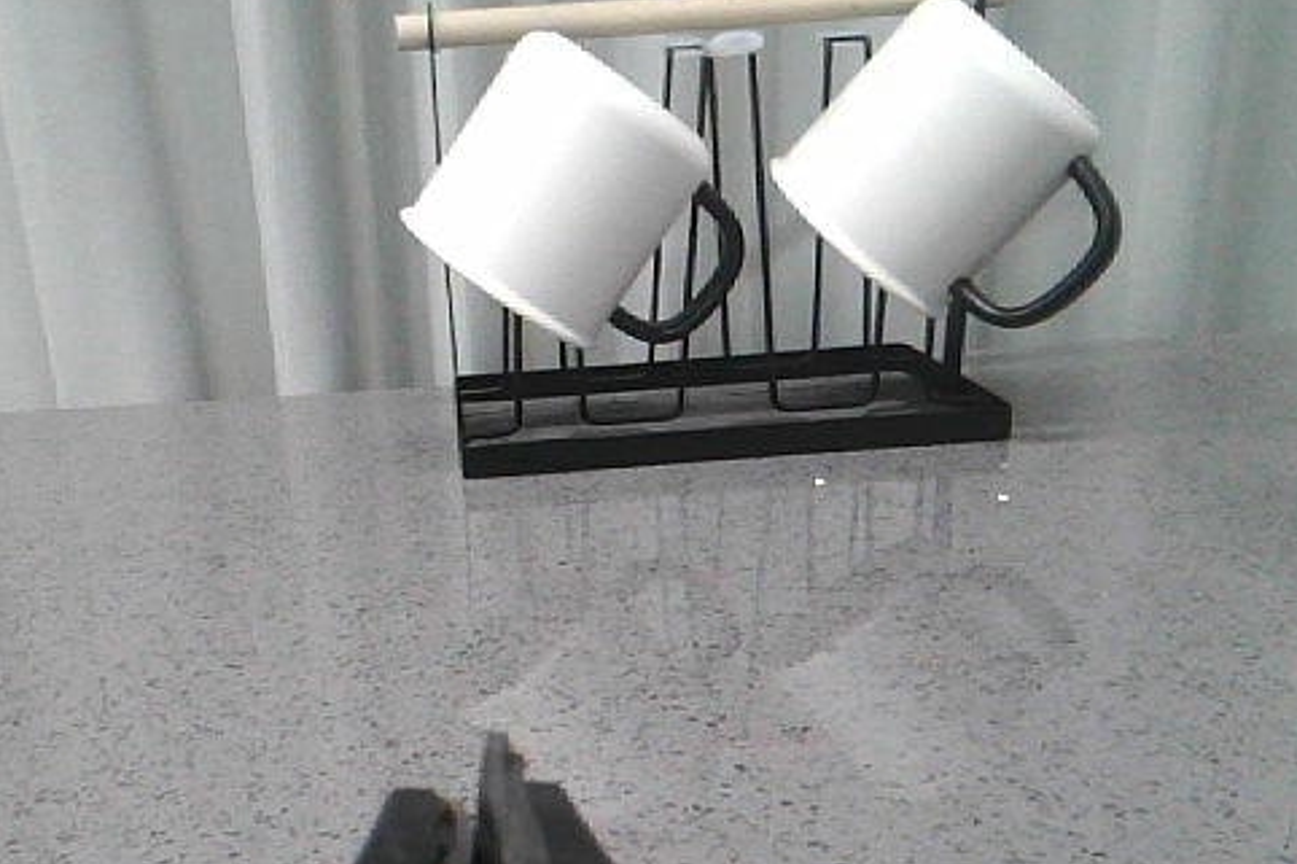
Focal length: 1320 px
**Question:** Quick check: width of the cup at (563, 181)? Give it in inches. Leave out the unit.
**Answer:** 3.4

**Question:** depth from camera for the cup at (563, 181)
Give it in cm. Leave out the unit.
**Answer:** 47.7

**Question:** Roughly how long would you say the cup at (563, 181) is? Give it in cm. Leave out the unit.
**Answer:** 12.4

